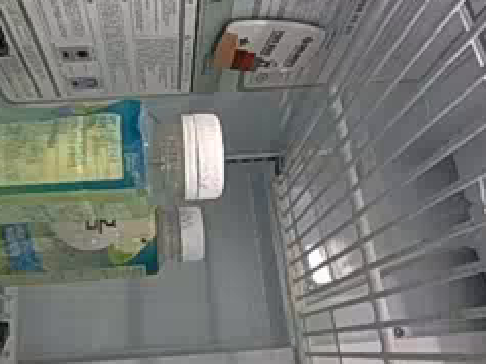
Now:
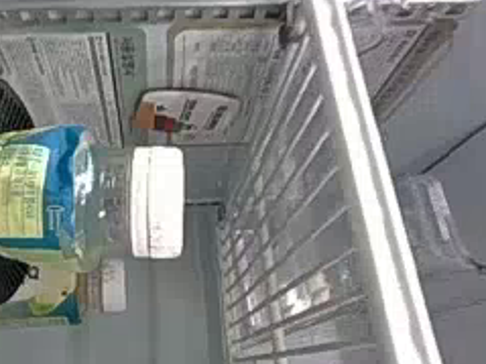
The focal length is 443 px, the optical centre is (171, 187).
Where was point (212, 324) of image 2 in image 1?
[270, 282]
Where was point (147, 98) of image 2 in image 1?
[231, 29]
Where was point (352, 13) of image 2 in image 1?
out of view
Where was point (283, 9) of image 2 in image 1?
out of view
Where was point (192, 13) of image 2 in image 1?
out of view
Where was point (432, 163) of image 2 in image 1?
out of view
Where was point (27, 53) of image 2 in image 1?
out of view
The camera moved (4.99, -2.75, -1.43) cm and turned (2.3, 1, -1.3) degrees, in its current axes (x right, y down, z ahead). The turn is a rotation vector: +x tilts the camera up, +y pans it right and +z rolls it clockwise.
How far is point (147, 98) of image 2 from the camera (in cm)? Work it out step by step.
Match in image 1: (231, 29)
Lens distortion: small
With the camera's turn undone = (231, 29) rotated by (-2.3, -1, 1.3) degrees = (226, 50)
Shift in x = 226 - 147 = 79 px
Pixels from centre = 226 - 171 = 55 px
Depth = (focal length * move right - pixels from centre * move ahead) / shift = (443 * 4.99 - 55 * (-1.43)) / 79 = (2210.57 - (-78.65)) / 79 = 2289.22 / 79 = 29.0 cm
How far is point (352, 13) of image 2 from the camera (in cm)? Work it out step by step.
Match in image 1: out of view, so can't triangulate
Depth by eye ≈ 22.9 cm
